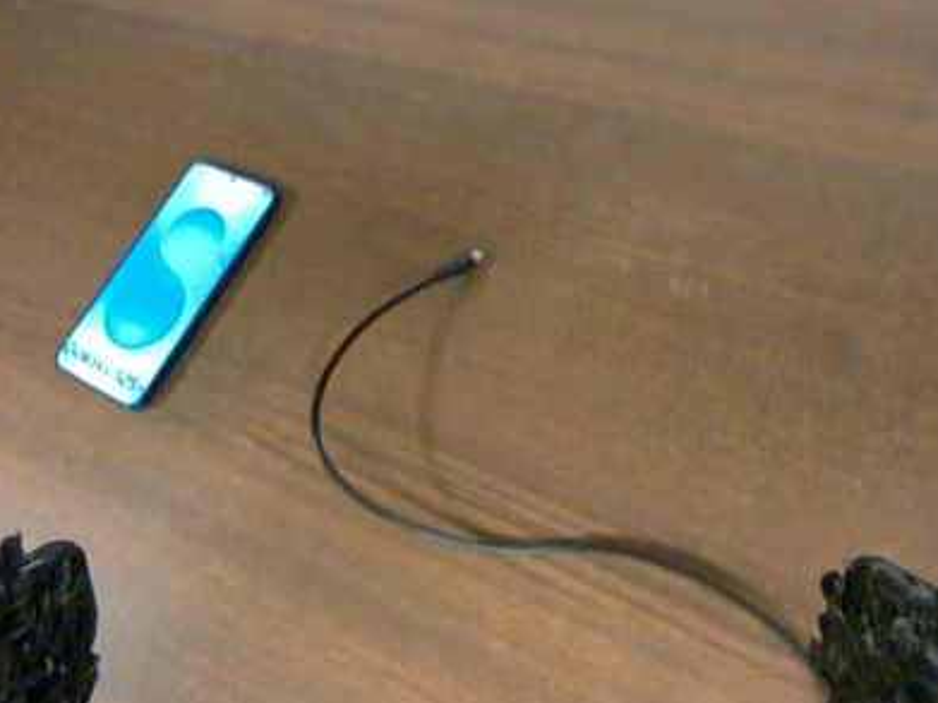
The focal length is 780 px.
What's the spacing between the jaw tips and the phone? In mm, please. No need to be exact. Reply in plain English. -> About 427 millimeters from the phone.
